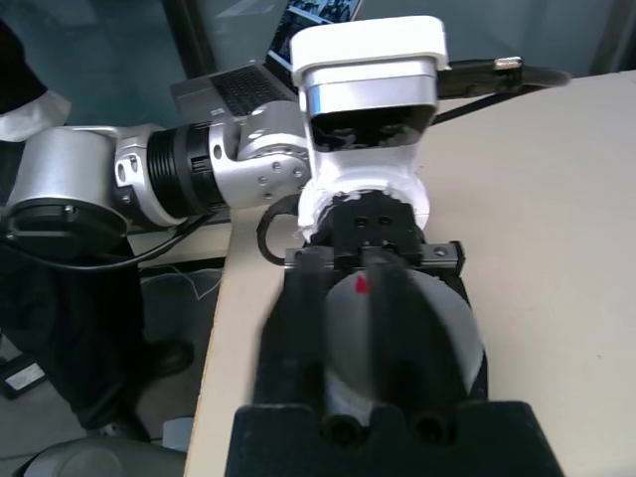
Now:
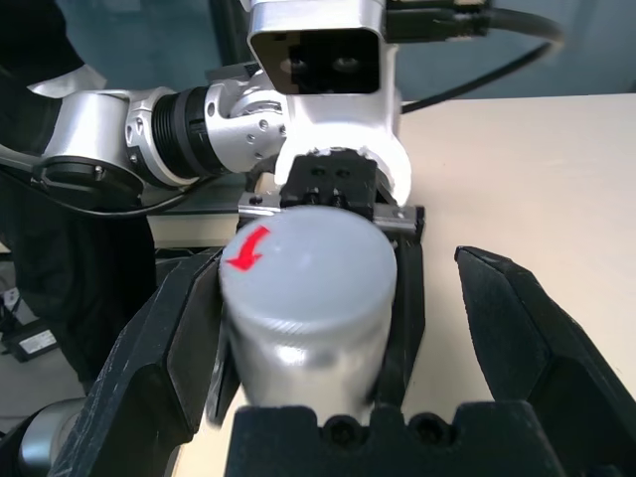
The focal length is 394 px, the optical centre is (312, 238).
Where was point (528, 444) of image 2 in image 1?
on the gripper
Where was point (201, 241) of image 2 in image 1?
[184, 256]
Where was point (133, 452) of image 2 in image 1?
on the gripper
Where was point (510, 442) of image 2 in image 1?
on the gripper
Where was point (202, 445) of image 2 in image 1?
out of view
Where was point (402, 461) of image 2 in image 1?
on the gripper
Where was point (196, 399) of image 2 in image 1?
on the gripper
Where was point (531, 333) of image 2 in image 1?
on the gripper
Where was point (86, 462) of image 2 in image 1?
on the gripper
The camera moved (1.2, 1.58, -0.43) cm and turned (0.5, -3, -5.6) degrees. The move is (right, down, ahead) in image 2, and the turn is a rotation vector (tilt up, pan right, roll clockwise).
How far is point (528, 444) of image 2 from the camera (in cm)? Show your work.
Same point in image 1: it moves with the camera, so can't triangulate
Estimated depth ~ 5.8 cm
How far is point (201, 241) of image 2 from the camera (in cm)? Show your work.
Same point in image 1: (184, 256)
Lens distortion: small
Without the rotation = (184, 256) rotated by (-0.5, 3, 5.6) degrees = (205, 248)
Parallax in y = 248 - 241 = 7 px, too small to triangulate
Estimated depth ~ 110.3 cm
